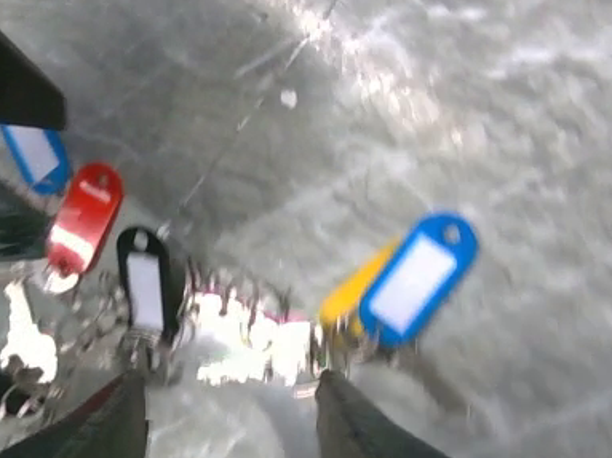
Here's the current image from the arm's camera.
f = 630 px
the blue-tagged key located at (433,257) - width: 2 centimeters
the blue-tagged key located at (433,257) size along longest axis: 5 centimeters
the blue-tagged key located at (433,257) / the yellow tag located at (341,305) distance: 4 centimeters
